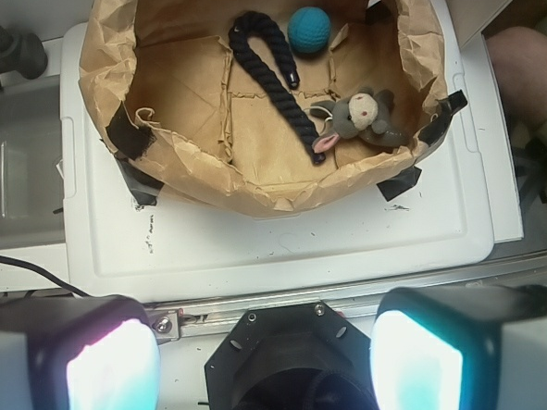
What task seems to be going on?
The robot seems to be picking up or putting away small items in an open container.
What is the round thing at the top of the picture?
A blue textured ball
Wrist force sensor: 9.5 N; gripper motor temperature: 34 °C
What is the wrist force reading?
The wrist force sensor reads 9.5 N.
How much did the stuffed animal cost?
Can't tell from the photo
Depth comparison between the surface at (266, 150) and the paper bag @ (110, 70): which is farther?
the surface at (266, 150)
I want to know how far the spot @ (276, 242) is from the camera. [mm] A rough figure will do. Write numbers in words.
two hundred eighty-six millimetres
